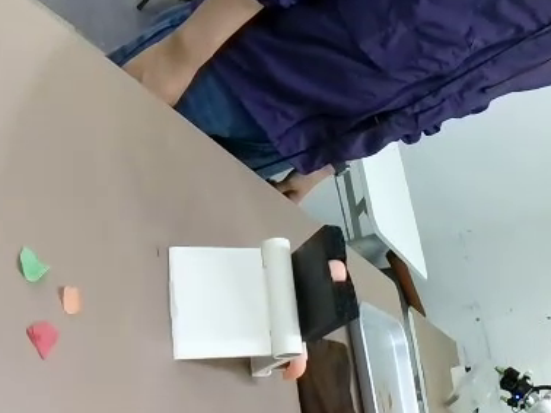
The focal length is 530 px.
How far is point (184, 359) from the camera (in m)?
0.442
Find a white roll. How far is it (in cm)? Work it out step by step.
Location: (274, 251)
Endpoints: (275, 238), (288, 358)
Size in pixels = sqrt((288 - 275)^2 + (358 - 238)^2) = 121 px
Actual size ≈ 10.9 cm
Distance from the camera = focal length * actual size / size in pixels = 530 * 10.9 / 121 = 47.7 cm
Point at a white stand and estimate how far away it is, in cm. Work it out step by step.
Location: (233, 295)
Endpoints: (170, 316), (297, 304)
Size in pixels = sqrt((297 - 170)^2 + (316 - 304)^2) = 128 px
Actual size ≈ 10.9 cm
Distance from the camera = focal length * actual size / size in pixels = 530 * 10.9 / 128 = 45.1 cm
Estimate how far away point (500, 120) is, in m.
2.696
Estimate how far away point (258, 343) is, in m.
0.453
